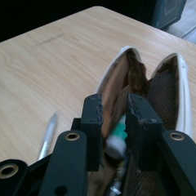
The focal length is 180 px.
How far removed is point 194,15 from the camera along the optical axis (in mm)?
2002

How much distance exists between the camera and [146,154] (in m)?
0.08

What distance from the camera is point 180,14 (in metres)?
1.73

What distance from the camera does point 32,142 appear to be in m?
0.25

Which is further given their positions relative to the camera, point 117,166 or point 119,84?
point 119,84

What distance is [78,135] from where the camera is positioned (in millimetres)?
71

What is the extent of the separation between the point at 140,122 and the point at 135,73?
212mm

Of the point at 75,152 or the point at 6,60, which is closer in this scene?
the point at 75,152

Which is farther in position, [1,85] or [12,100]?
[1,85]

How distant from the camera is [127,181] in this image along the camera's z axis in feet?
0.53

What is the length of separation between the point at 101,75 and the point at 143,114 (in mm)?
273

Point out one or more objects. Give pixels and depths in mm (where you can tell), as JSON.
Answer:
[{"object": "green-and-white marker", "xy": [117, 138]}, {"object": "case", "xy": [164, 97], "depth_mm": 206}]

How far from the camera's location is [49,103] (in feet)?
0.98

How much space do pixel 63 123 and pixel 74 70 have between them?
0.13 meters

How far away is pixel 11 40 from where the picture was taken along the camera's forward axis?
1.412 feet

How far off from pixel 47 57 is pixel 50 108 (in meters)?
0.14

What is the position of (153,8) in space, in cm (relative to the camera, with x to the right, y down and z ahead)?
(40.9, -66.3, 130.5)

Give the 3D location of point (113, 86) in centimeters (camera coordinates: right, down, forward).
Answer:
(1.8, -1.3, 20.1)
